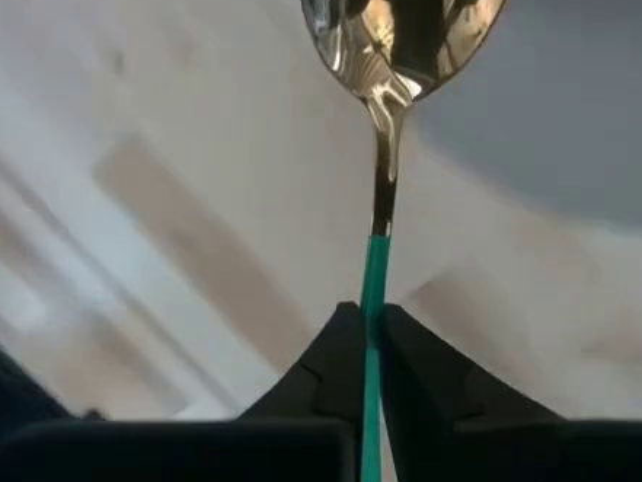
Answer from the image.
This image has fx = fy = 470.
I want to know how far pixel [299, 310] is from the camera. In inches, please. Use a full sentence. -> The camera sees pixel [299, 310] at a depth of 9.9 in.
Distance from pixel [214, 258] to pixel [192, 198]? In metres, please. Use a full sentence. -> In the real scene, pixel [192, 198] and pixel [214, 258] are separated by 0.033 m, point to point.
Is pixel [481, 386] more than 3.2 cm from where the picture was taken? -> yes
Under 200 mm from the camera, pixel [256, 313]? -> no
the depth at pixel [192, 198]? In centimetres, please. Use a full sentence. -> Along the camera's viewing axis, pixel [192, 198] is 23.8 cm out.
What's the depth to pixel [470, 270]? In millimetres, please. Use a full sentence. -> Pixel [470, 270] lies at roughly 227 mm from the camera.
